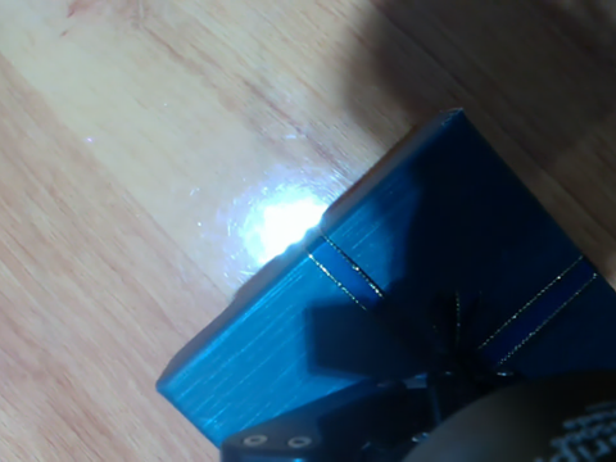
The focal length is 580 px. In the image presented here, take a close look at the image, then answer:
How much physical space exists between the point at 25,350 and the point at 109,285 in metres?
0.061

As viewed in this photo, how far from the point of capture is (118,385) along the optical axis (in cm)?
34.0

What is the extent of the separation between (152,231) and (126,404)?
10.1 centimetres

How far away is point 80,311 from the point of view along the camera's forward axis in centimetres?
33.8

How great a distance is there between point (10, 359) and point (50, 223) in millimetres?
81

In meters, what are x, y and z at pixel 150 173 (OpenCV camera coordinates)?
(-0.086, -0.031, 0.327)

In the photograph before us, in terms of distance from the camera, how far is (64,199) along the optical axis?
332mm

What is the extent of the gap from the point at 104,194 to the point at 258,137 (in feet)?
0.296

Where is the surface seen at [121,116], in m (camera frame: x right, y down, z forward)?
(-0.100, -0.062, 0.325)

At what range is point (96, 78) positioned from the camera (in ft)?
1.062

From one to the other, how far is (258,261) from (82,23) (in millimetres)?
157

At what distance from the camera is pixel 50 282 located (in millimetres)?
337

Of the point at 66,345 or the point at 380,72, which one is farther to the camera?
the point at 66,345

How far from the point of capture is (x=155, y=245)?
1.085ft

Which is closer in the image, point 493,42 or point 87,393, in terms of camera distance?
point 493,42

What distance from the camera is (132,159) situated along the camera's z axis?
327 mm

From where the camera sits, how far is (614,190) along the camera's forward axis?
12.09 inches

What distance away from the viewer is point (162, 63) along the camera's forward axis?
1.051 ft

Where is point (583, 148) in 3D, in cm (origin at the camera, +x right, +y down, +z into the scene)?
(15.0, -4.5, 30.6)

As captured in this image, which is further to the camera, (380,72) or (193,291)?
(193,291)

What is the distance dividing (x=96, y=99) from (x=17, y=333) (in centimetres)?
13.8
